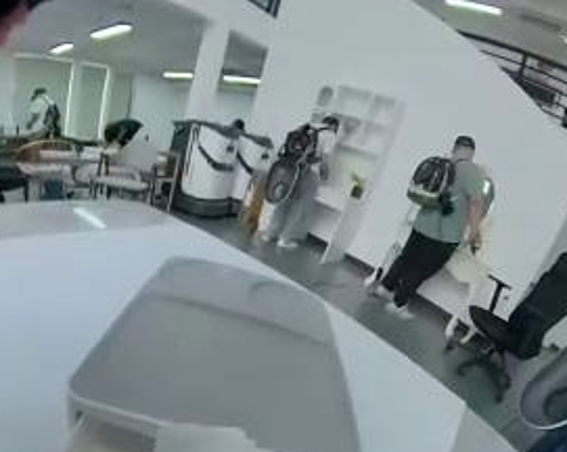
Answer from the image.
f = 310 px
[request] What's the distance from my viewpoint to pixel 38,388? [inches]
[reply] about 7.5in
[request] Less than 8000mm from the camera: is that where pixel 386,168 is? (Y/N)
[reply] Y
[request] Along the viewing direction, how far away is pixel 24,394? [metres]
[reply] about 0.178m
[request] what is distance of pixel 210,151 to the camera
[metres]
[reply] about 3.496m
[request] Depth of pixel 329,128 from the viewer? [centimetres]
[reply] about 373.9cm
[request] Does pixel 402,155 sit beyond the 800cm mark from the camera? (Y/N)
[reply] N
